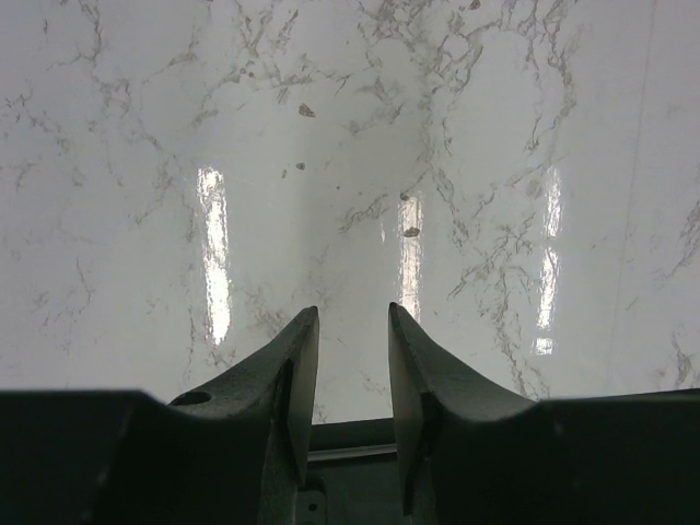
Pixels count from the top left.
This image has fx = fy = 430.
| less depth (the spot at pixel (279, 422) vs the spot at pixel (107, 31)) | The spot at pixel (279, 422). |
| depth diff the spot at pixel (319, 127) - the spot at pixel (409, 326) | 150mm. |
| the spot at pixel (576, 197) depth (from camera) | 308mm. |
| sensor-to-spot at pixel (50, 41) distance | 236mm. |
